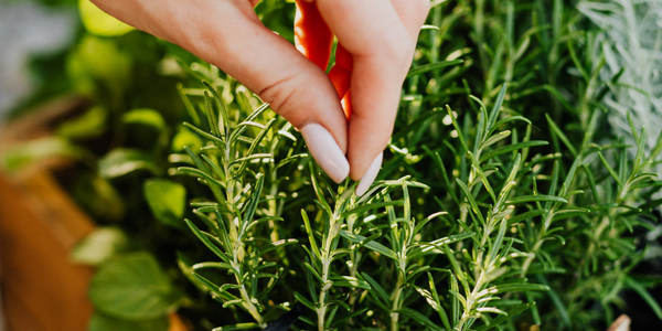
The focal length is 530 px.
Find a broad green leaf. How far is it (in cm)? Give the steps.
Pixel: (132, 288)
Opposite edges: (91, 283), (180, 295)
Span in pixels = √((180 − 91)² + (295 − 283)²) = 90 px
Physical span ≈ 3.8 cm
Distance = focal length × physical span / span in pixels = 530 × 3.8 / 90 = 22.4 cm
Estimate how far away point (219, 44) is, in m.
0.142
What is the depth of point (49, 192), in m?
0.294
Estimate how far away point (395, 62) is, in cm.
14.0
